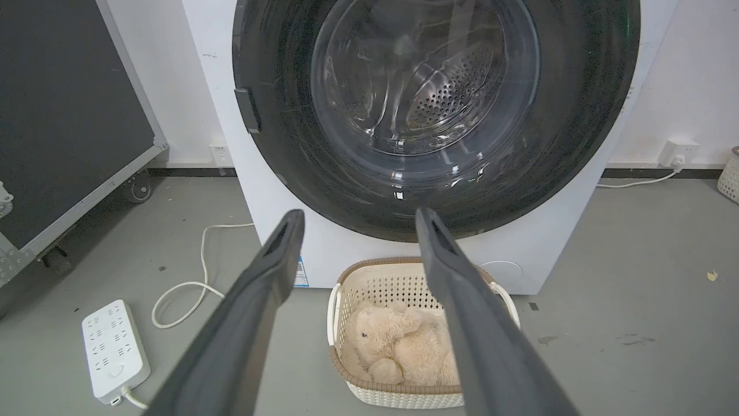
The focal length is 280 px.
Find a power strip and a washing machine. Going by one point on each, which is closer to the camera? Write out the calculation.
Power strip: at (119, 367), depth ≈ 54.5 cm
Washing machine: at (404, 104), depth ≈ 43.6 cm
Comparison: 43.6 < 54.5
Closer to the camera: washing machine
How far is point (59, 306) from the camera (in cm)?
70.6
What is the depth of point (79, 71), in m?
0.758
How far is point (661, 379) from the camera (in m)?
0.497
